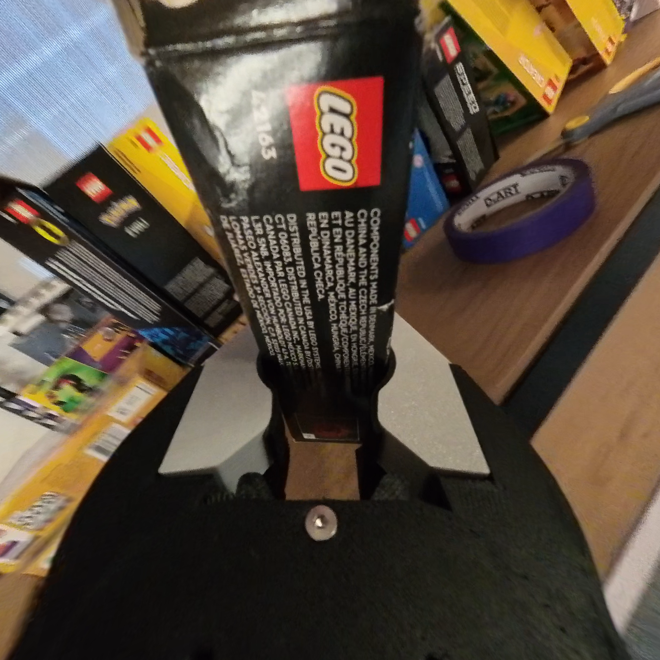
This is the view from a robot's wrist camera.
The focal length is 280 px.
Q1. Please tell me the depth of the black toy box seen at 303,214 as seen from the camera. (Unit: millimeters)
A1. around 58 mm

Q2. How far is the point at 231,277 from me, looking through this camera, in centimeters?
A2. around 7.2 cm

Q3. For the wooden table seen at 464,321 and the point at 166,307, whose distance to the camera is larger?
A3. the point at 166,307

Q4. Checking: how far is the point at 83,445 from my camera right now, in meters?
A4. around 0.239 m

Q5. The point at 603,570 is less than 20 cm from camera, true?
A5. no

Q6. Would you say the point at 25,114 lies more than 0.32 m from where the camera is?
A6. yes

